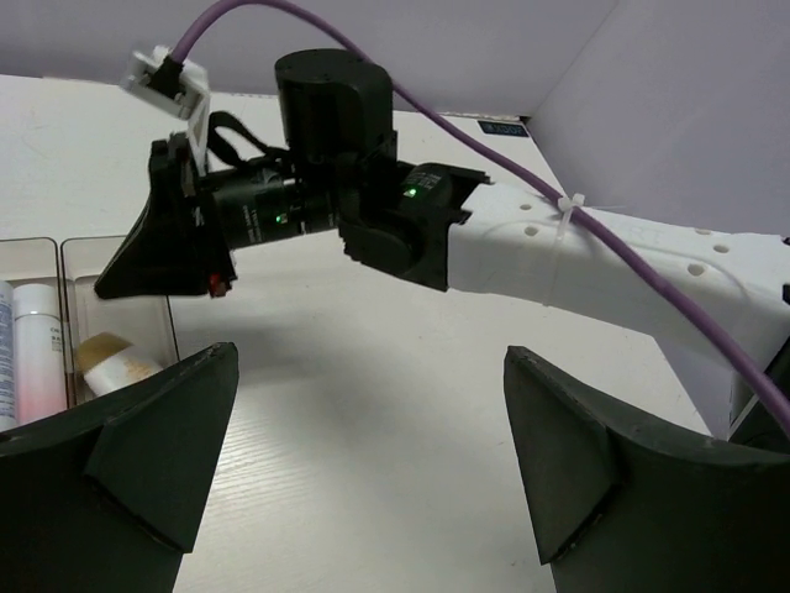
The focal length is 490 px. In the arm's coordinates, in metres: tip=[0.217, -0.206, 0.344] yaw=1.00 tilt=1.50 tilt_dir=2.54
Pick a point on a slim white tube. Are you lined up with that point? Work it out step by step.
Slim white tube: at (40, 376)
Spot straight below the gripper: (223, 532)
Offset right in the image ≈ -0.161 m
Offset up in the image ≈ 0.092 m
Image right, in the arm's axes = (cos(yaw), sin(yaw)) = (cos(1.00), sin(1.00)) = (0.540, 0.841)
Image up, in the arm's axes = (-sin(yaw), cos(yaw)) = (-0.841, 0.540)
Move = offset right × image right + offset up × image up = -0.161 × (0.540, 0.841) + 0.092 × (-0.841, 0.540) = (-0.164, -0.086) m
Goal = tip + move = (0.217, -0.206) + (-0.164, -0.086) = (0.053, -0.292) m
Distance to move = √((-0.164)² + (-0.086)²) = 0.185 m
Lined up (within 0.02 m)? 0.185 ≥ 0.02, so no
